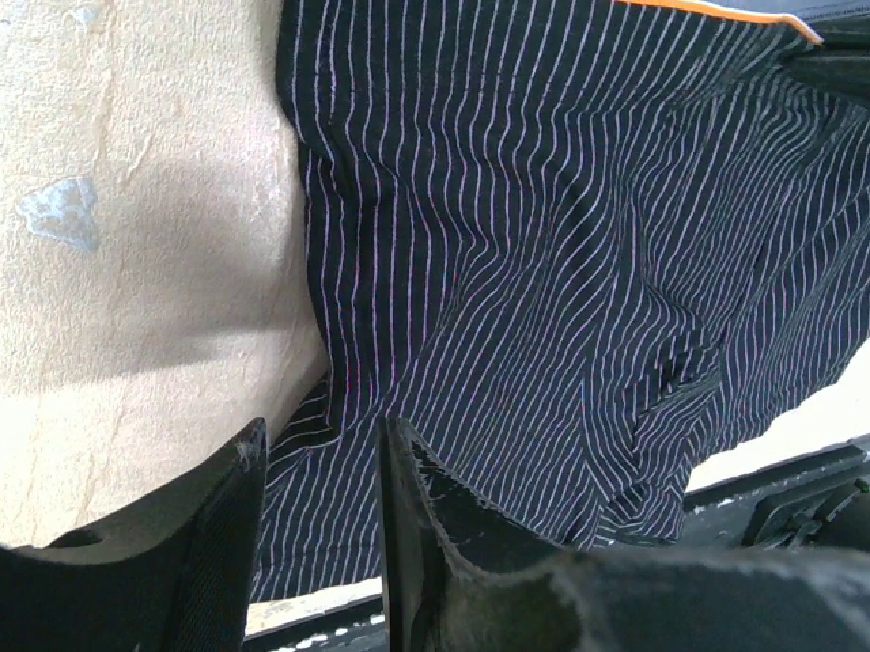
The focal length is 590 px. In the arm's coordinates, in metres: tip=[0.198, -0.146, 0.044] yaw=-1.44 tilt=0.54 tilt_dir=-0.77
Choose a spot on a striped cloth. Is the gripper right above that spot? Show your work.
Striped cloth: at (613, 218)
Where the gripper would land: (285, 359)
Gap right in the picture ≈ 0.109 m
Gap up in the picture ≈ 0.035 m
Picture right, in the arm's axes = (cos(yaw), sin(yaw)) = (cos(-1.44), sin(-1.44)) = (0.130, -0.991)
Picture up, in the arm's axes = (-sin(yaw), cos(yaw)) = (0.991, 0.130)
Move = gap right * picture right + gap up * picture up = 0.109 * (0.130, -0.991) + 0.035 * (0.991, 0.130) = (0.049, -0.103) m
Target = tip + move = (0.198, -0.146) + (0.049, -0.103) = (0.247, -0.249) m
Distance to move = sqrt(0.049^2 + (-0.103)^2) = 0.114 m
Lined up (within 0.02 m)? 0.114 >= 0.02, so no
